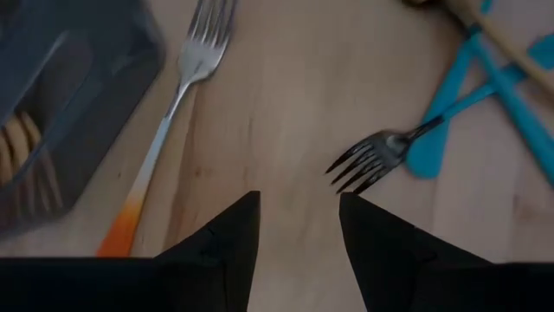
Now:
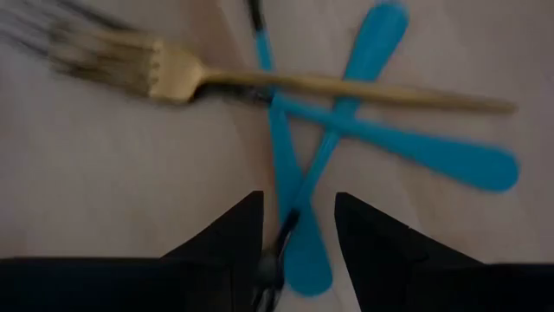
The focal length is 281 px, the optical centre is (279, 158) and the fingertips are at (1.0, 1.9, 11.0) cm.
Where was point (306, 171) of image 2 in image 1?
[459, 100]
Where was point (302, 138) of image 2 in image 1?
[470, 77]
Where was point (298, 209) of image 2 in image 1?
[444, 119]
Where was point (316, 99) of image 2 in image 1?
[499, 55]
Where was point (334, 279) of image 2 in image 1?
[439, 173]
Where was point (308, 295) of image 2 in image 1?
[415, 177]
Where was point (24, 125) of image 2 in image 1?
out of view
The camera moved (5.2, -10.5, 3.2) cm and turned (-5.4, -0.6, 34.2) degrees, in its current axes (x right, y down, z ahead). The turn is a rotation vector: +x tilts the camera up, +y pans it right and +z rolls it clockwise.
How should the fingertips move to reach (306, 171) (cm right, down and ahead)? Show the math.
Match in image 1: (459, 100)
Lens distortion: small
Corrected for the turn = (459, 100) rotated by (5.4, 0.6, -34.2) degrees = (396, -25)
Shift in y = -25 - 171 = -196 px
Pixels from centre = -25 - 158 = -183 px
Depth = (focal length × move down - pixels from centre × move ahead) / shift = (281 × (-10.5) - (-183) × 3.2) / (-196) = (-2950.5 - (-585.6)) / (-196) = -2364.9 / (-196) = 12.1 cm
Right of the camera = (x - centre x) × depth / focal length = (306 - 279) × 12.1 / 281 = 1.2 cm
Down from the camera = (y - centre y) × depth / focal length = (171 - 158) × 12.1 / 281 = 0.6 cm
Offset = (right, down, depth) - fingertips = (1.2, 0.6, 12.1) - (1.0, 1.9, 11.0) = (0.2, -1.3, 1.1) cm
Would the fingertips close on that exact spot? maybe
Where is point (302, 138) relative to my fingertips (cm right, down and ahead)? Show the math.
Match in image 1: (470, 77)
Lens distortion: small
Corrected for the turn = (470, 77) rotated by (5.4, 0.6, -34.2) degrees = (393, -53)
Shift in y = -53 - 138 = -191 px
Pixels from centre = -53 - 158 = -211 px
Depth = (focal length × move down - pixels from centre × move ahead) / shift = (281 × (-10.5) - (-211) × 3.2) / (-191) = (-2950.5 - (-675.2)) / (-191) = -2275.3 / (-191) = 11.9 cm
Right of the camera = (x - centre x) × depth / focal length = (302 - 279) × 11.9 / 281 = 1.0 cm
Down from the camera = (y - centre y) × depth / focal length = (138 - 158) × 11.9 / 281 = -0.8 cm
Offset = (right, down, depth) - fingertips = (1.0, -0.8, 11.9) - (1.0, 1.9, 11.0) = (0.0, -2.7, 0.9) cm
Would the fingertips close on that exact spot? no
